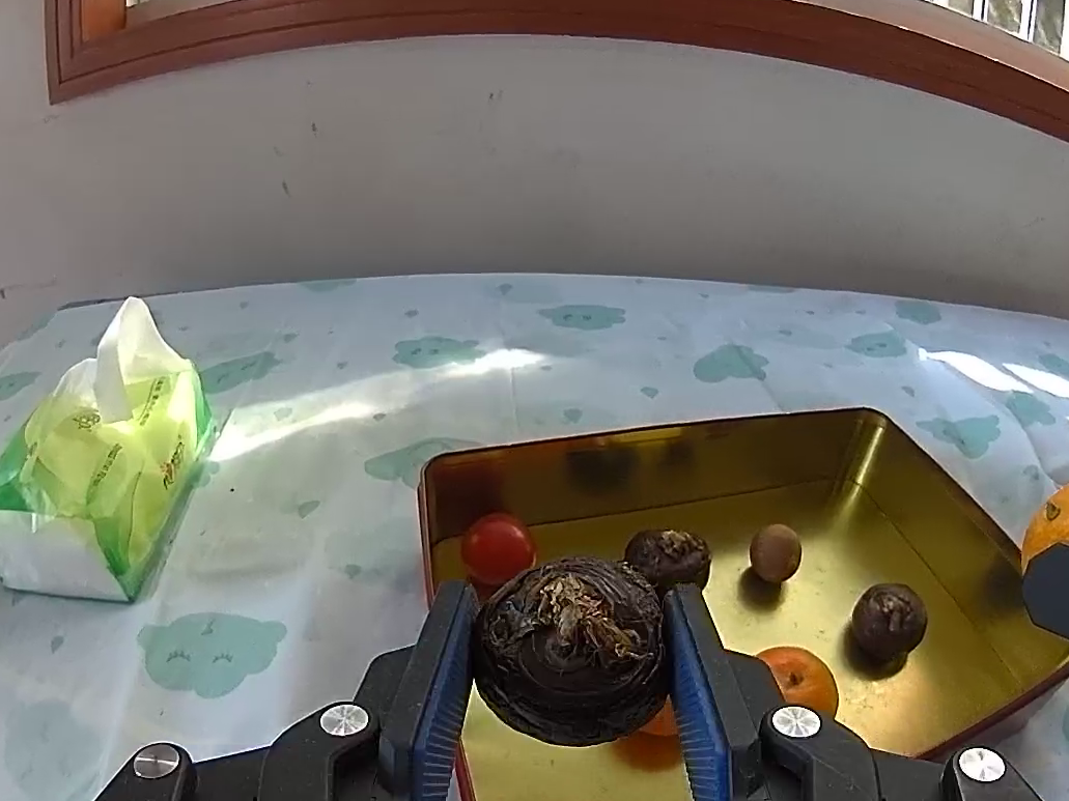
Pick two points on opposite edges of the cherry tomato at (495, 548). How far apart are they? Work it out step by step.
Real size ≈ 2.9 cm
Opposite edges: (466, 567), (527, 529)
Size in the image = √((527 − 466)² + (567 − 529)²) = 72 px
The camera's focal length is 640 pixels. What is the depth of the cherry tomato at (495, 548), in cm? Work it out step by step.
Distance = focal length × real size ÷ size in the image = 640 × 2.9 ÷ 72 = 25.8 cm
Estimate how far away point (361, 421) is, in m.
0.365
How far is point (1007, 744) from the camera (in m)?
0.194
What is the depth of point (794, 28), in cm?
51.9
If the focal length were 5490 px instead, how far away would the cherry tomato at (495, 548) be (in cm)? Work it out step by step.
Distance = focal length × real size ÷ size in the image = 5490 × 2.9 ÷ 72 = 221.1 cm
